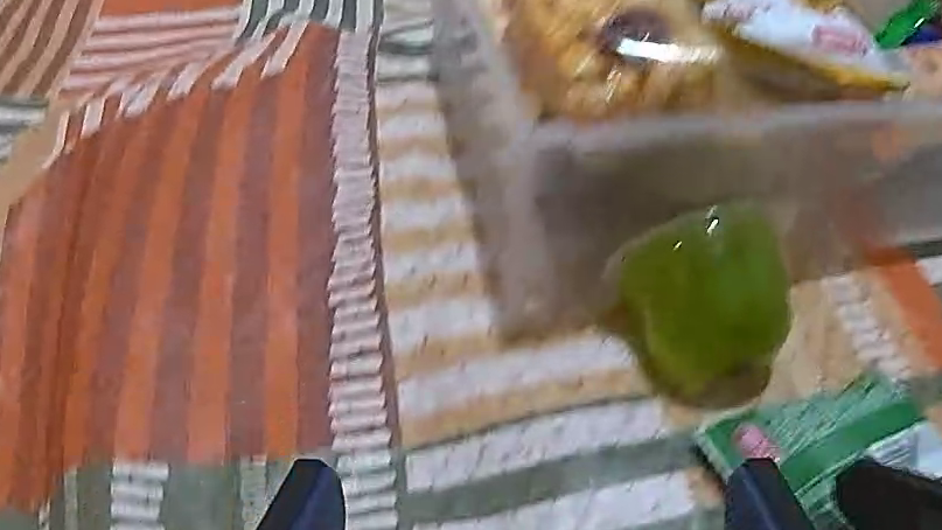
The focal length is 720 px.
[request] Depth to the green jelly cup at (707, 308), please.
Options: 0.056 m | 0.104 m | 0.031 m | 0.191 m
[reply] 0.191 m
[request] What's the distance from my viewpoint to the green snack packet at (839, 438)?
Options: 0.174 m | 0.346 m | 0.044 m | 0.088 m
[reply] 0.174 m
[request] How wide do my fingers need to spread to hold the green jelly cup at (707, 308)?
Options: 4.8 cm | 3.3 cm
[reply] 4.8 cm
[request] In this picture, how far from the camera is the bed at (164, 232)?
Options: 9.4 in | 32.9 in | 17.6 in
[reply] 9.4 in
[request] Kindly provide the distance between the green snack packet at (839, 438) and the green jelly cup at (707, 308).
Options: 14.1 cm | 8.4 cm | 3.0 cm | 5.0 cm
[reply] 5.0 cm
